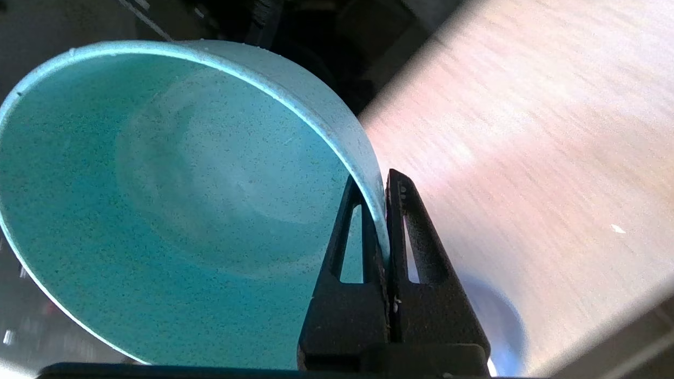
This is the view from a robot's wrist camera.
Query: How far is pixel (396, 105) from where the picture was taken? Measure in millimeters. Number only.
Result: 198
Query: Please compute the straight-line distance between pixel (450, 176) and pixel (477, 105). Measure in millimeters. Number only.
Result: 45
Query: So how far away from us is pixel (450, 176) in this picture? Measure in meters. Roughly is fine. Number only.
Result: 0.22
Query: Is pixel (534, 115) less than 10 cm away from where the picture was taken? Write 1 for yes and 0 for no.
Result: 0
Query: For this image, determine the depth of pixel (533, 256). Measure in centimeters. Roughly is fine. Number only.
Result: 26
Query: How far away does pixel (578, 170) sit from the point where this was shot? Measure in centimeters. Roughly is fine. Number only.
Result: 23
